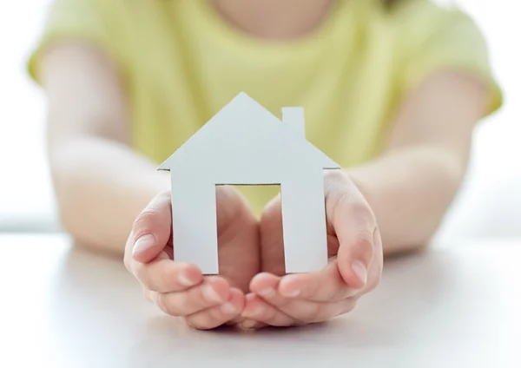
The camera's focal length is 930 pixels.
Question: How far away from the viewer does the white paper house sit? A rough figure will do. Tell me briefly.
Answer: 56 cm or so.

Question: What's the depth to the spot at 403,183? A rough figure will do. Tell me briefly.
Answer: Looks like 83 cm.

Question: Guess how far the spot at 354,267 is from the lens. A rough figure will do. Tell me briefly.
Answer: I'd say 53 cm.

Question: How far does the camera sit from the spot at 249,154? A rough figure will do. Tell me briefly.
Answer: 56 cm, roughly.

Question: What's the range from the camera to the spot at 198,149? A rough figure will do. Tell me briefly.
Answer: Approximately 56 cm.

